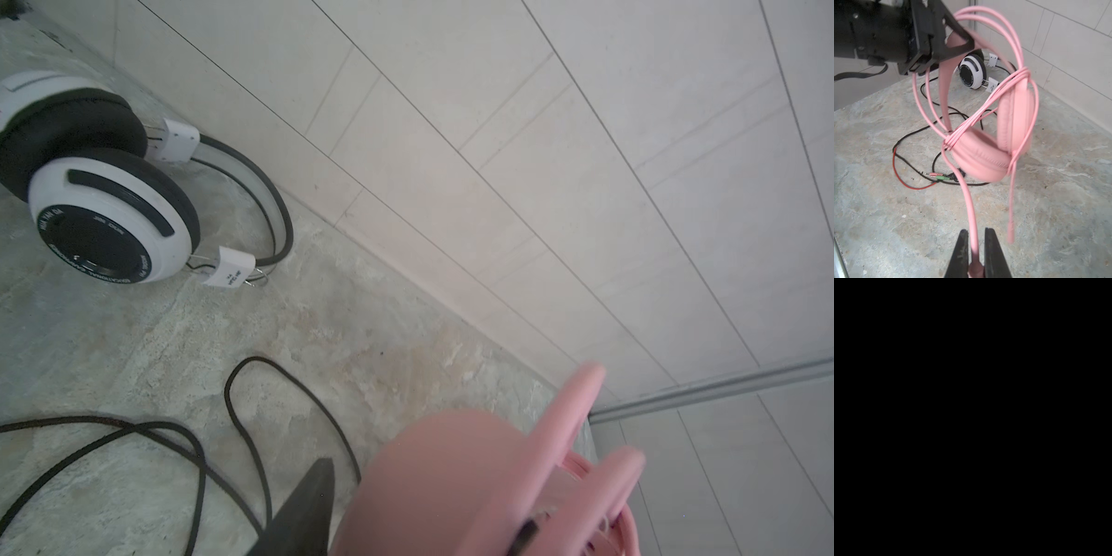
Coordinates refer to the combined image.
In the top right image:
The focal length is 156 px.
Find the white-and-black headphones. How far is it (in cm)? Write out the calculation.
Position in the image: (972, 69)
Edge pixels: (959, 73), (985, 67)
Size in the image = √((985 − 959)² + (73 − 67)²) = 27 px
Actual size ≈ 9.3 cm
Distance from the camera = focal length × actual size / size in the image = 156 × 9.3 / 27 = 53.7 cm
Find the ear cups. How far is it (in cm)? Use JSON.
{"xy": [984, 153], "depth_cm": 21.7}
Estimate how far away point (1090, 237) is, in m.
0.347
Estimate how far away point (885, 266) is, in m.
0.313
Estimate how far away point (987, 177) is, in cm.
22.3
